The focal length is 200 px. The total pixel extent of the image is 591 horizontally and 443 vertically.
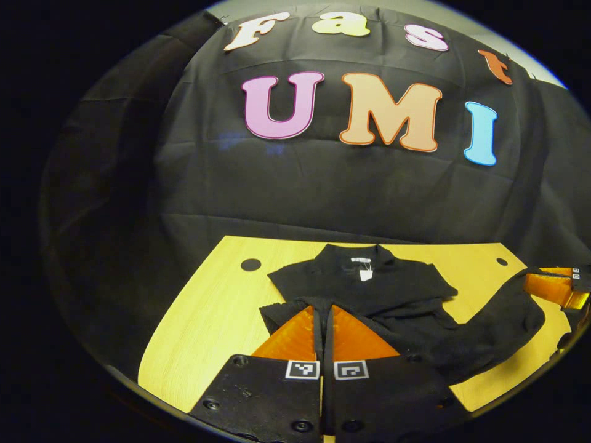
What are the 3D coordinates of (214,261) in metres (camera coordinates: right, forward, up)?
(-0.212, 0.464, -0.113)

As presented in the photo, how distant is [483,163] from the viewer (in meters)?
0.42

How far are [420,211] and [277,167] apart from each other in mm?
549

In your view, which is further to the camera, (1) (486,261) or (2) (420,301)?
(1) (486,261)

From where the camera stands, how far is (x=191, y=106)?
0.62 m

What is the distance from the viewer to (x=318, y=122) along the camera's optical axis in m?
0.58

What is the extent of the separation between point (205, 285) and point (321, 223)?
0.47 m

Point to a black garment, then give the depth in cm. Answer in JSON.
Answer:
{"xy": [362, 288], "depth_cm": 34.1}

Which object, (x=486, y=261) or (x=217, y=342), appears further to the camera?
(x=486, y=261)

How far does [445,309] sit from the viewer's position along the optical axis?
0.26 metres

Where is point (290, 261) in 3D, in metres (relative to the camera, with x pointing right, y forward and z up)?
(-0.015, 0.482, -0.113)

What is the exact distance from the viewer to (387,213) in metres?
0.64

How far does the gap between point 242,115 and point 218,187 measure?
0.33 m

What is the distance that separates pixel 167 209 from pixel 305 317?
0.88 meters

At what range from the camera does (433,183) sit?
546 mm

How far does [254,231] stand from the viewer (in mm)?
777

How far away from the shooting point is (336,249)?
51.6cm

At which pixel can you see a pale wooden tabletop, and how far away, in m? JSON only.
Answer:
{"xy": [209, 320], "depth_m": 0.291}

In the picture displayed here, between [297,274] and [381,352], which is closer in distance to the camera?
[381,352]
